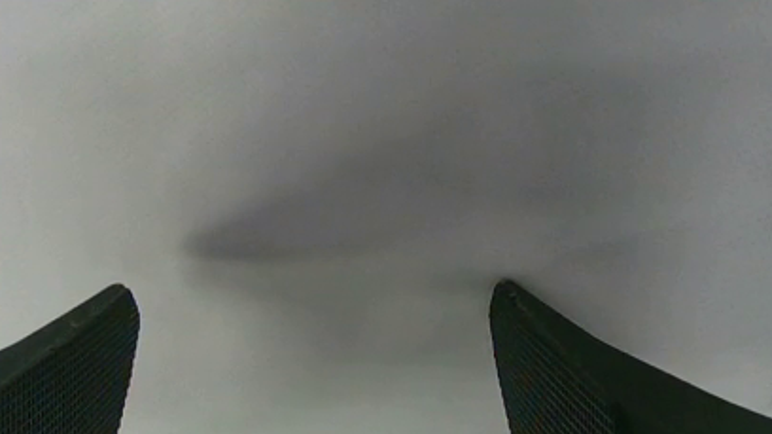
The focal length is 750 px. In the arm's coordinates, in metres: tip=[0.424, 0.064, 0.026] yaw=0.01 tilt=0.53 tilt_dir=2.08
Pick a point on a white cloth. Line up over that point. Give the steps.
White cloth: at (299, 42)
Where the gripper would land: (324, 276)
Gap right in the image ~ -0.002 m
Gap up in the image ~ 0.050 m
Image right, in the arm's axes = (cos(yaw), sin(yaw)) = (cos(0.01), sin(0.01)) = (1.000, 0.010)
Image up, in the arm's axes = (-sin(yaw), cos(yaw)) = (-0.010, 1.000)
Move = gap right * image right + gap up * image up = -0.002 * (1.000, 0.010) + 0.050 * (-0.010, 1.000) = (-0.003, 0.050) m
Goal = tip + move = (0.424, 0.064) + (-0.003, 0.050) = (0.421, 0.114) m
Distance to move = sqrt((-0.003)**2 + 0.050**2) = 0.050 m
Already lined up (within 0.02 m)? 0.050 >= 0.02, so no
